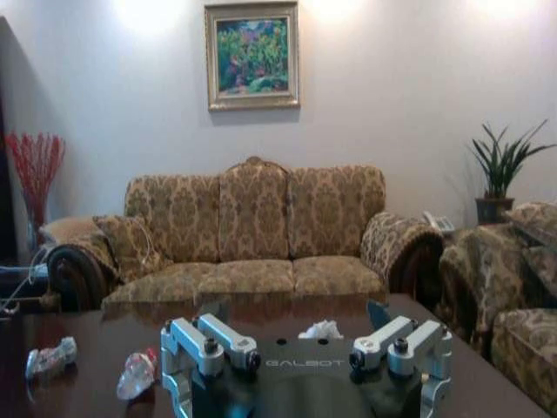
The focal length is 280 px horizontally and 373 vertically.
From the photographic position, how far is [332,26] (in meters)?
2.384

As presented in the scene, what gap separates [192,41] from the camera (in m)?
2.394

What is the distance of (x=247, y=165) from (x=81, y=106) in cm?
152.3

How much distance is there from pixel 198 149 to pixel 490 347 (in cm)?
221.5

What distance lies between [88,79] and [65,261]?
56.38 inches

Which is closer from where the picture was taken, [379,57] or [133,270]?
[133,270]

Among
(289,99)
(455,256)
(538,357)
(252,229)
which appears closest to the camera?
(538,357)

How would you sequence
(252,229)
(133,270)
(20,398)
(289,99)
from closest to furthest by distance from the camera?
(20,398)
(133,270)
(252,229)
(289,99)

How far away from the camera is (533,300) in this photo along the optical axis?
1.169 metres

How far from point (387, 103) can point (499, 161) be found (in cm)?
93.8

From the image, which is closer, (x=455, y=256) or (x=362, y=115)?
(x=455, y=256)

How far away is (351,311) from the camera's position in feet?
3.468

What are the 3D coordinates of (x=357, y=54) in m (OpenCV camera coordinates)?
(0.645, -1.001, 2.396)

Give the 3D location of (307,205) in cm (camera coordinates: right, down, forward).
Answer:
(19.9, -3.4, 214.9)

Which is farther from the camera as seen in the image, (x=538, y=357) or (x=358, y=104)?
(x=358, y=104)

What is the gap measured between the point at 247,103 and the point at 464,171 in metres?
1.937

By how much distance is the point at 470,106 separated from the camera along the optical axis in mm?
2411

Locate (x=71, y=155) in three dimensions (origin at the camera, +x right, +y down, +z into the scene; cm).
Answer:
(-183.5, -36.8, 245.6)

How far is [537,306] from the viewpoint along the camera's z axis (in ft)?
3.843

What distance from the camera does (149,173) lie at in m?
2.453

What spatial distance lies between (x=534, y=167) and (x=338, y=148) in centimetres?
169.4

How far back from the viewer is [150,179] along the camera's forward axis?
2.186 metres

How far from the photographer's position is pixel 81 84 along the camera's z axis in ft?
7.963
